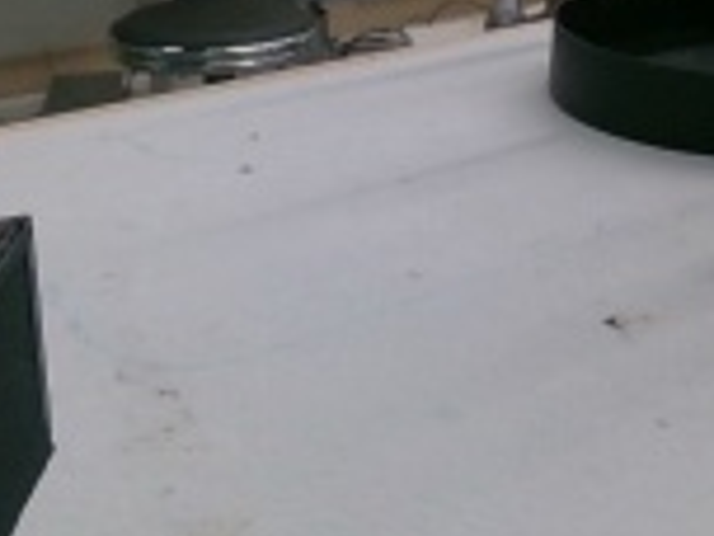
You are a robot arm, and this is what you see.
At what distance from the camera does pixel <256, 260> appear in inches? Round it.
12 inches.

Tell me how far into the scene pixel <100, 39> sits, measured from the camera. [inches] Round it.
79 inches.

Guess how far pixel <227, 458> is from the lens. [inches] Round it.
8 inches.

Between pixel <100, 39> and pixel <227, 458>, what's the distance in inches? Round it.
76 inches.

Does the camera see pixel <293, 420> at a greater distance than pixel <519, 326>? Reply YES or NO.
NO.

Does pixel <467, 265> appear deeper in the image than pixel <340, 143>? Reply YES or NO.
NO.

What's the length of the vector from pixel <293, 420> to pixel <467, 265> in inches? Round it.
4 inches.

